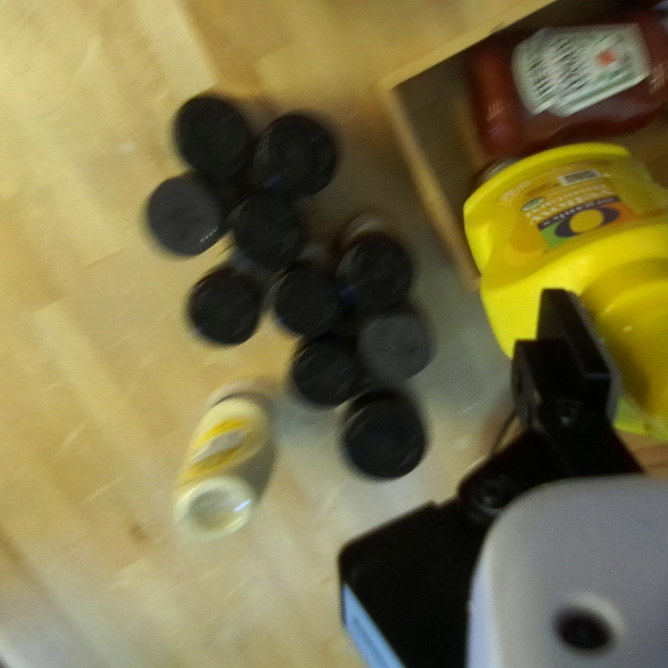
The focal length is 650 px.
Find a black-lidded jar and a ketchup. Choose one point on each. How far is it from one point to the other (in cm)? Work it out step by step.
Black-lidded jar: pixel (227, 295), depth ≈ 37.6 cm
Ketchup: pixel (573, 84), depth ≈ 39.6 cm
Difference across the image ≈ 24.3 cm
Depth difference = 39.6 - 37.6 = 2.0 cm
Straight-line distance = √(difference across the image² + depth difference²) = √(24.3² + 2.0²) = 24.4 cm
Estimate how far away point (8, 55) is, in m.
0.419
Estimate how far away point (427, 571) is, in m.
0.094
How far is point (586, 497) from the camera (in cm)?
7.8
